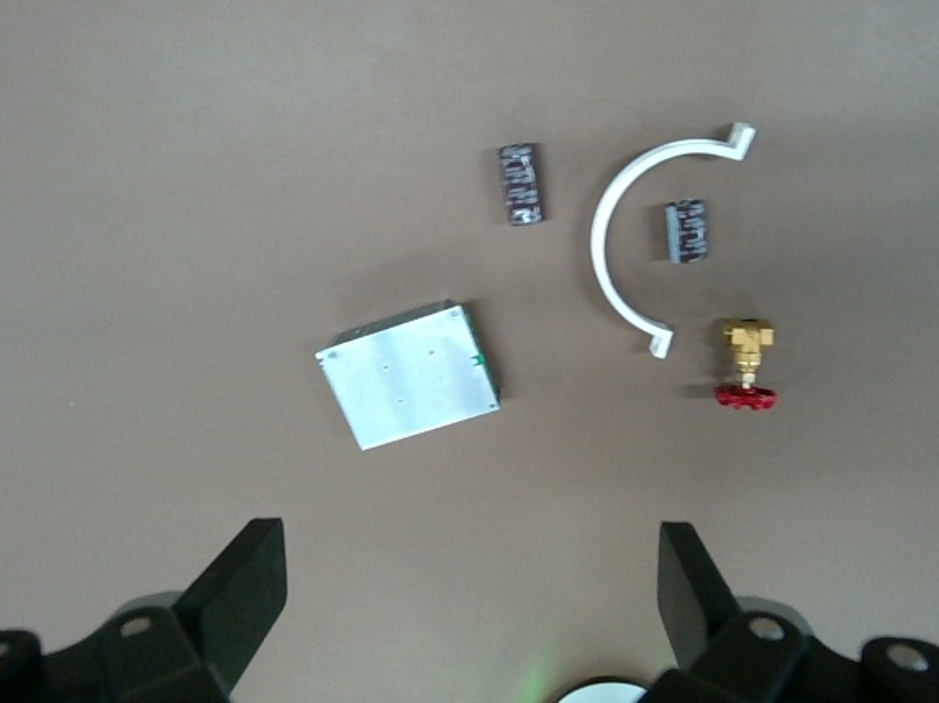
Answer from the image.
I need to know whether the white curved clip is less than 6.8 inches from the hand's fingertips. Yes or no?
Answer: No.
